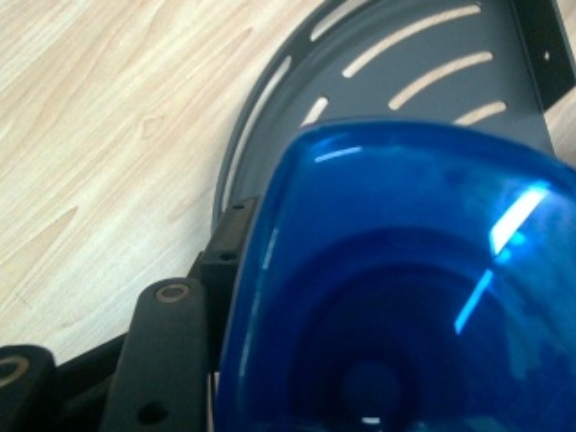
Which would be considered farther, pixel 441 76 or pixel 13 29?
pixel 13 29

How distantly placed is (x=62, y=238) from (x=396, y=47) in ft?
0.86

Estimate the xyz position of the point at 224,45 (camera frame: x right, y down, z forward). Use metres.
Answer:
(-0.046, -0.124, 0.284)

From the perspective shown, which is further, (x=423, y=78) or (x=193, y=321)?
(x=423, y=78)

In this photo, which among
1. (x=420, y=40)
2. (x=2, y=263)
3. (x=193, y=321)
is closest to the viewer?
(x=193, y=321)

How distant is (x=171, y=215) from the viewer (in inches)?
10.06

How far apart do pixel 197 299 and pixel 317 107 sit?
8.53 inches

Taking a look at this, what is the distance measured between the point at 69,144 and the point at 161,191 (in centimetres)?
7.5

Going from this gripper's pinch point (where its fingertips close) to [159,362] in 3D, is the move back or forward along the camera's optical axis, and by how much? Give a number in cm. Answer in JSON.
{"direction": "back", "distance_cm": 5.4}

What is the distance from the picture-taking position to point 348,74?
10.74 inches

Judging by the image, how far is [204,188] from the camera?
0.26 metres

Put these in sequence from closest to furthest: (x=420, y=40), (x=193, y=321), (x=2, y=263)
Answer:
(x=193, y=321), (x=2, y=263), (x=420, y=40)

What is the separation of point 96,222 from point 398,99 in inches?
8.60

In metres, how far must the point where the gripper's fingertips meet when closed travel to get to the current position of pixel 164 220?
0.17

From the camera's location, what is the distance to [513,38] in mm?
273

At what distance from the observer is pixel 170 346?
0.06m

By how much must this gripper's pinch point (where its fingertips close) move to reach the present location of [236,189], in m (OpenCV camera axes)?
(-0.047, -0.024, 0.143)

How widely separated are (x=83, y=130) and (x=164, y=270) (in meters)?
0.12

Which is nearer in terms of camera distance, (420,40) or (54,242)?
(54,242)

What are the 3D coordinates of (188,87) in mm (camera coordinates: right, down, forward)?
(-71, -91, 277)

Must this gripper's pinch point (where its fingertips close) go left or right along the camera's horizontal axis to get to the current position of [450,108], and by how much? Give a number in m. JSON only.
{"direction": "right", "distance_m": 0.098}

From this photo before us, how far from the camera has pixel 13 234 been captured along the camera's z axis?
10.12 inches

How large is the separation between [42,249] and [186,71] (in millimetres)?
154

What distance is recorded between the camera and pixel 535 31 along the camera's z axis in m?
0.26

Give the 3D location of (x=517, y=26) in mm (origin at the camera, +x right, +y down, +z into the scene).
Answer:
(164, -136, 272)

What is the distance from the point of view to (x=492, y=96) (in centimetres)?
26.4

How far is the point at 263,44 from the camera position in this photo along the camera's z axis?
28.3 centimetres
